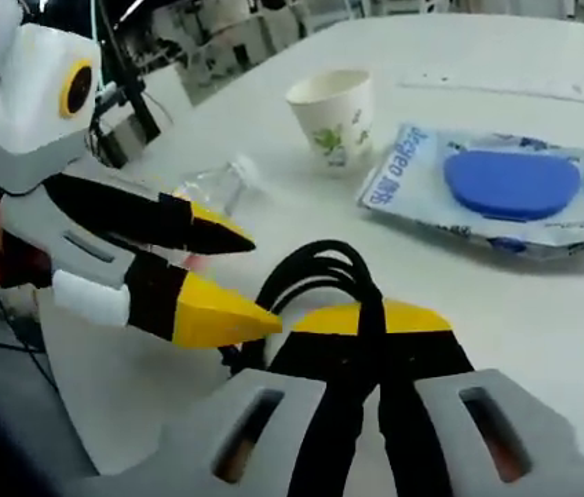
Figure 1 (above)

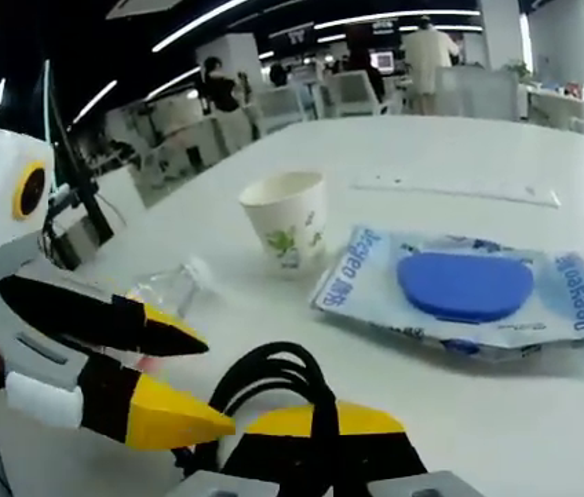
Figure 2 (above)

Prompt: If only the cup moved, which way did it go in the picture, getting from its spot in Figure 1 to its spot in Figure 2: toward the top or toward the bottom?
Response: toward the bottom

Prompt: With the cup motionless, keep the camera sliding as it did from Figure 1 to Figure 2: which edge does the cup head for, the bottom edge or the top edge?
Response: the bottom edge

